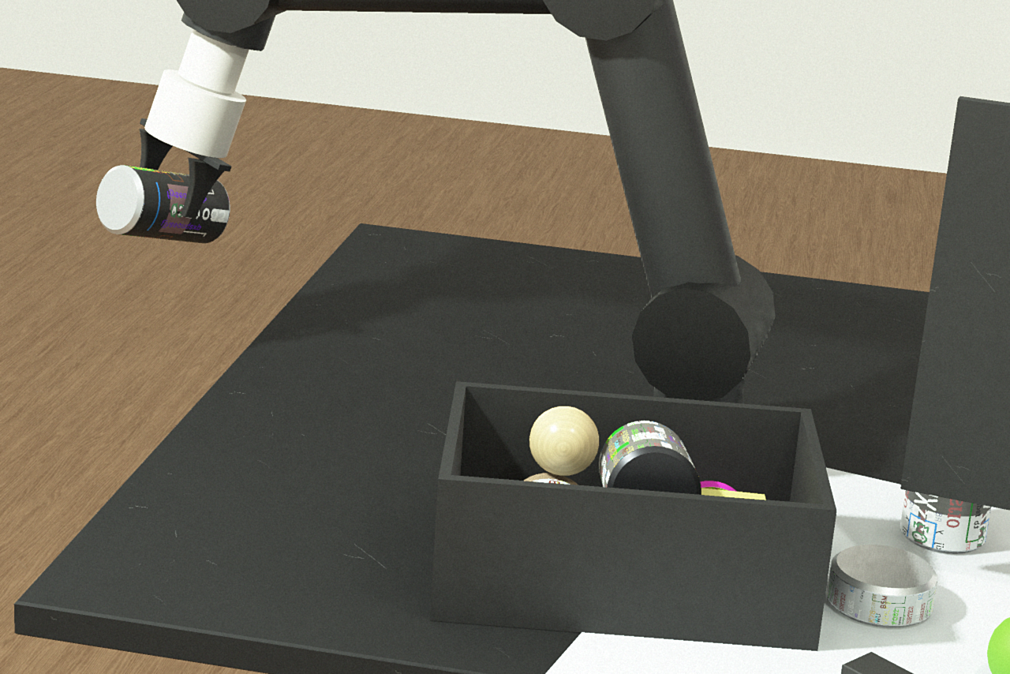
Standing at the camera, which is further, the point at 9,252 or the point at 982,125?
the point at 9,252

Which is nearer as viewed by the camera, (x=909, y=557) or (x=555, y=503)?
(x=555, y=503)

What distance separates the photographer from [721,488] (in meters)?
1.651

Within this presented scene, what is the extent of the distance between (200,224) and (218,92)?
13.4cm

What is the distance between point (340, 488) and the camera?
1768mm

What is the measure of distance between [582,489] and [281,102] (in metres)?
4.900

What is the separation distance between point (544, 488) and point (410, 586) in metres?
0.166

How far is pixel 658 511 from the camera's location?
151.3 cm

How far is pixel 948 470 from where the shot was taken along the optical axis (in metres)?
1.625

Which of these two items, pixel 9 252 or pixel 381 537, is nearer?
pixel 381 537

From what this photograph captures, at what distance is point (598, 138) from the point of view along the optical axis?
20.062 feet

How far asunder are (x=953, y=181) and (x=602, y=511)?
0.373 metres

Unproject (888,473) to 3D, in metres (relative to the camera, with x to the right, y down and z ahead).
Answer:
(0.359, 0.127, 1.880)

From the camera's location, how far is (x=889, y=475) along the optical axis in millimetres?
1875

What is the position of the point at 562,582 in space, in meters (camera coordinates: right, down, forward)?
(0.044, 0.188, 1.537)

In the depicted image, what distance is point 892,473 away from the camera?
1881mm

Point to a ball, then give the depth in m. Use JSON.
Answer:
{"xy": [564, 440], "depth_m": 1.611}

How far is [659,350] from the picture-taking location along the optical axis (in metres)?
1.788
